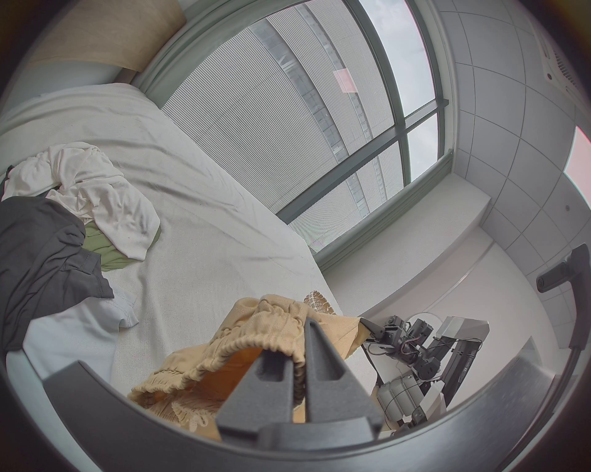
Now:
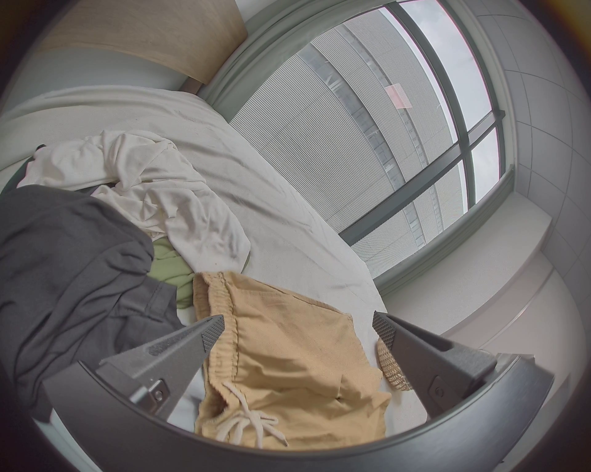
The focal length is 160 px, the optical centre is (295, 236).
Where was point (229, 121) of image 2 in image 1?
[161, 107]
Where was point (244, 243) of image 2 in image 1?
[153, 222]
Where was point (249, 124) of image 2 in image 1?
[181, 109]
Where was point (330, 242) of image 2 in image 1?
[259, 219]
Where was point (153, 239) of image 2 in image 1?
[85, 223]
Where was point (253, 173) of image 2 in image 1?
[176, 159]
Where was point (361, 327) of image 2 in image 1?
[284, 293]
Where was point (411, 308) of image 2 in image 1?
[353, 278]
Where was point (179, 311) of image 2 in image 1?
[103, 272]
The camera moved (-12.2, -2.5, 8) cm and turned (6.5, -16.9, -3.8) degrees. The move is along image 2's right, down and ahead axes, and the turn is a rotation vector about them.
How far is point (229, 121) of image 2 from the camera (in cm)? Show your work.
In image 1: (161, 107)
Lens distortion: too large to triangulate
Depth ≈ 79.0 cm
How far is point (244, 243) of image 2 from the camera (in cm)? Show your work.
In image 1: (153, 222)
Lens distortion: too large to triangulate
Depth ≈ 27.8 cm
